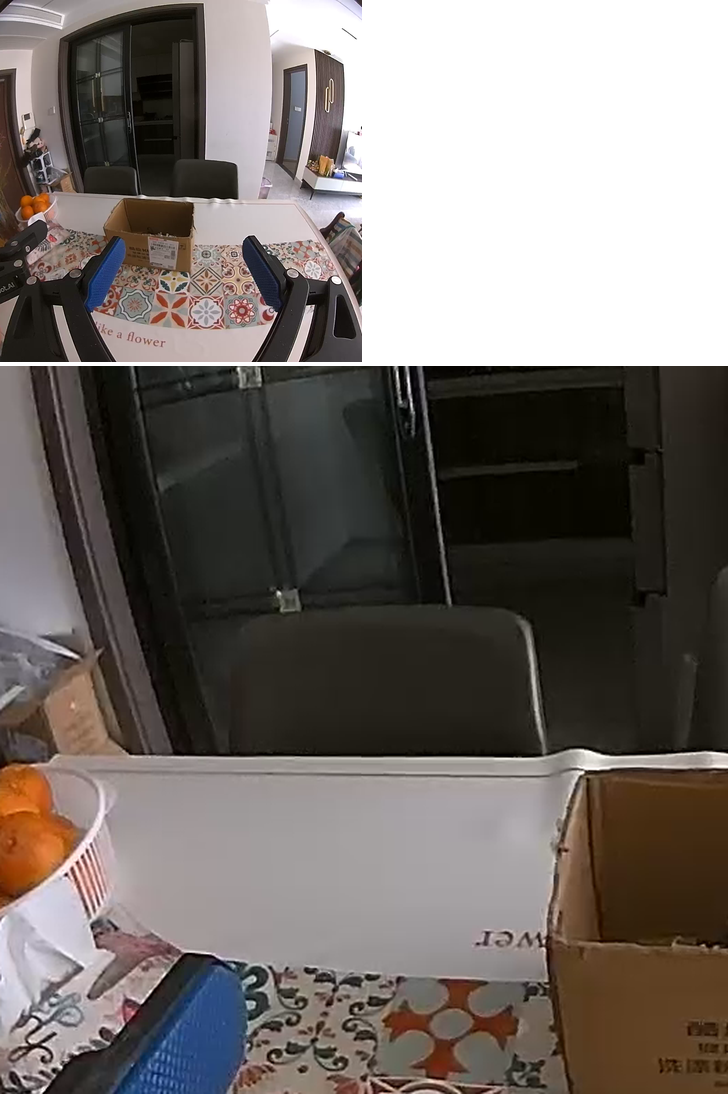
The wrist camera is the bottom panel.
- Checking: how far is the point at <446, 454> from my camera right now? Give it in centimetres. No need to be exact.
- 345 cm
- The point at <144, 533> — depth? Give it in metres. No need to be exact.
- 1.96 m
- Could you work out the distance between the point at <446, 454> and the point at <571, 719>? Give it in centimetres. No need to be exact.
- 165 cm
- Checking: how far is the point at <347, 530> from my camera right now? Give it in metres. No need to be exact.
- 1.83 m
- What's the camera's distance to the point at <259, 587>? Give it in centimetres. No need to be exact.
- 198 cm
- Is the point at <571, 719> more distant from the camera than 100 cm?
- yes
